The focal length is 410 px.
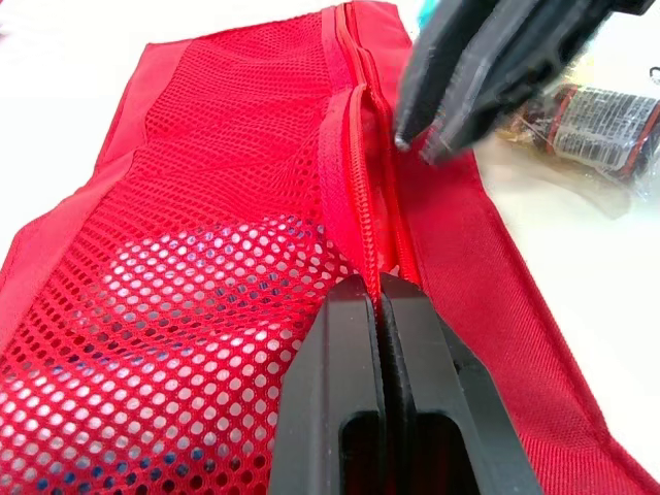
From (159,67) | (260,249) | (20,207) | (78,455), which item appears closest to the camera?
(78,455)

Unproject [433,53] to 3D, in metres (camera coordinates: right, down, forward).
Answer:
(0.030, -0.058, 0.118)

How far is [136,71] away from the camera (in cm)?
24.9

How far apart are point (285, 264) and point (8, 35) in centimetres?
41.2

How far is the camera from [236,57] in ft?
0.745

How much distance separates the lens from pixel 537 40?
4.05 inches

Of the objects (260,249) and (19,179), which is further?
(19,179)

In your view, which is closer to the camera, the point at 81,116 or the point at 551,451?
the point at 551,451

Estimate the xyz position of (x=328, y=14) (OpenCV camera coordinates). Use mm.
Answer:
(-2, -138, 235)

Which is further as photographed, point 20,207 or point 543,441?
point 20,207

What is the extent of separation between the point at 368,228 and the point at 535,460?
66 mm

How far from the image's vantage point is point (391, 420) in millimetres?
64

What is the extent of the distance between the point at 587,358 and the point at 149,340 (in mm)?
115

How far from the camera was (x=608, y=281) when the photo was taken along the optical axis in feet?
0.404

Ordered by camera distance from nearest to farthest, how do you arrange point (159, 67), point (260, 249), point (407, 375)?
point (407, 375)
point (260, 249)
point (159, 67)

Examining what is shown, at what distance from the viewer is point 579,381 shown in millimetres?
102

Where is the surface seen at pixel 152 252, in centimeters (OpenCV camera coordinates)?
(-5.6, 0.1, 12.6)

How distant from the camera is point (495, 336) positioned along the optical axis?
11.0cm

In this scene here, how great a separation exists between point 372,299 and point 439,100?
0.071m

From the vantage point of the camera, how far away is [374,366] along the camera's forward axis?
64 mm

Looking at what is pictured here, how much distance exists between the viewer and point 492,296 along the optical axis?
0.118m

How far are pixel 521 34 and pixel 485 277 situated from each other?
6.7 centimetres
